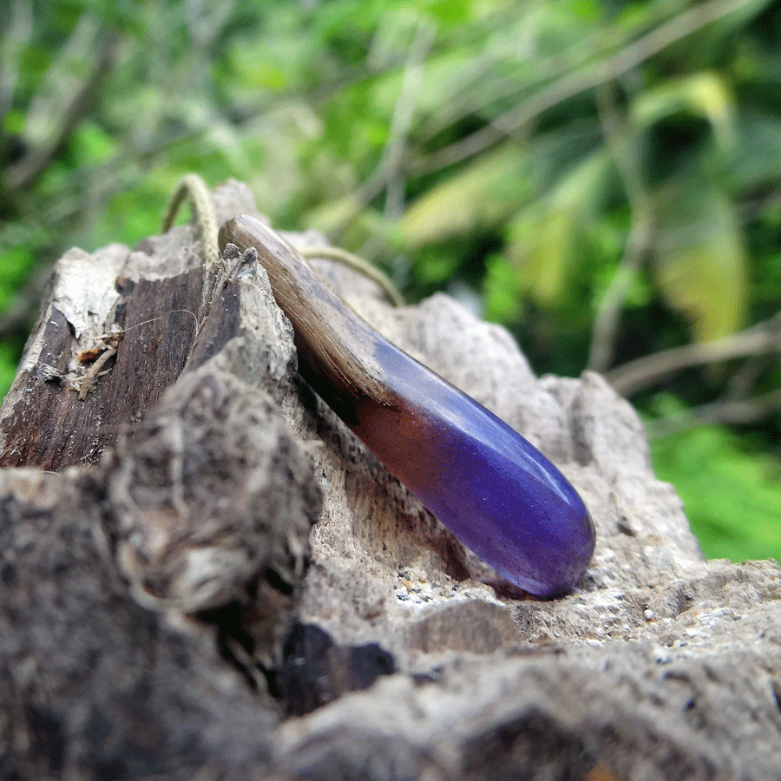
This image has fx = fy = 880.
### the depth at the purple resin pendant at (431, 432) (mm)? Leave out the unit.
79

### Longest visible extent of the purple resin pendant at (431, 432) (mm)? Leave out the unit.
45

